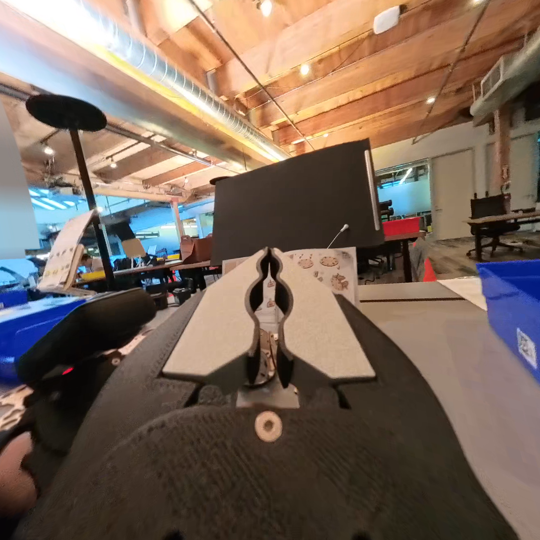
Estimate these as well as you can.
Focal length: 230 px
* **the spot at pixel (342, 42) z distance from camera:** 275 cm
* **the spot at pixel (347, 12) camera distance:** 258 cm
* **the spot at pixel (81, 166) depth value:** 154 cm
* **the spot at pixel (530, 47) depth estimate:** 290 cm
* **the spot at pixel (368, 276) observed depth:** 345 cm
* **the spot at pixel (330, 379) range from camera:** 6 cm
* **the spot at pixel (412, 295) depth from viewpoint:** 56 cm
